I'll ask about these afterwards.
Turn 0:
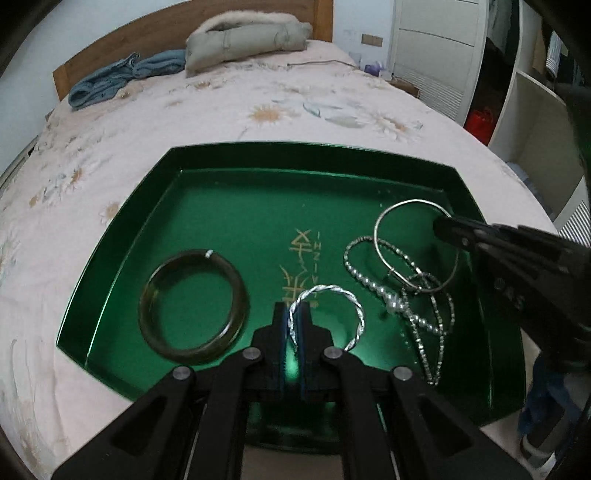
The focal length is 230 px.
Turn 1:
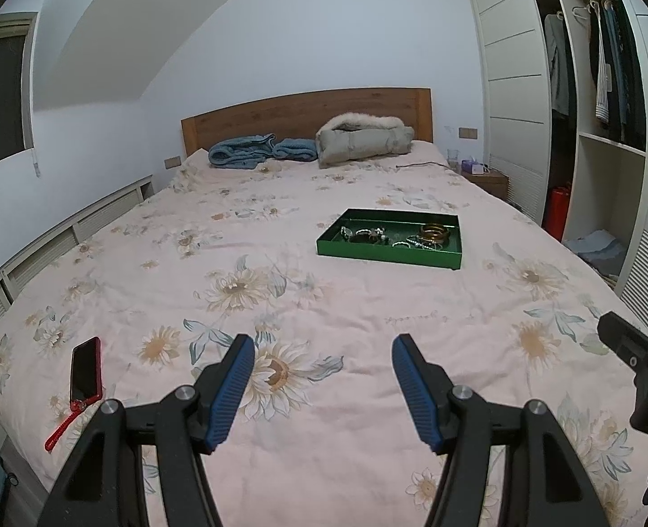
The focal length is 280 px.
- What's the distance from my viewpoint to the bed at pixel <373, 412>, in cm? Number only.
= 26.3
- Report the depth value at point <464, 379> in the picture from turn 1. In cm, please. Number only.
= 27.7
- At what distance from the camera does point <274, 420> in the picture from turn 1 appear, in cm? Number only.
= 26.2
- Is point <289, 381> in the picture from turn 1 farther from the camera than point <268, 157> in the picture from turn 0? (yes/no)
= Yes
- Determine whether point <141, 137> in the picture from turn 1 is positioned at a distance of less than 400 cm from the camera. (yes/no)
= Yes
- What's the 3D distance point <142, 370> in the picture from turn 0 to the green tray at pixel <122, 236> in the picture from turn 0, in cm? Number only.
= 10.9
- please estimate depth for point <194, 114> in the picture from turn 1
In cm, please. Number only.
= 175.4
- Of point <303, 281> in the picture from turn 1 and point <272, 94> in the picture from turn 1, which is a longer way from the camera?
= point <272, 94> in the picture from turn 1
